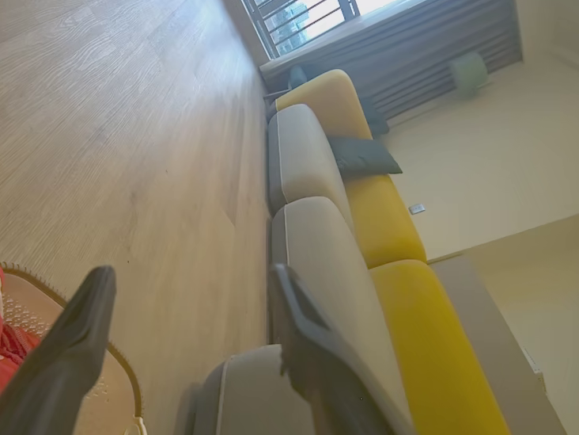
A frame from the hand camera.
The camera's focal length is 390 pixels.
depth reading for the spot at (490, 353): 7.0 ft
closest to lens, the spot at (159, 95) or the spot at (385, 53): the spot at (159, 95)
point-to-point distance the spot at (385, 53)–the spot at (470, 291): 8.0 ft
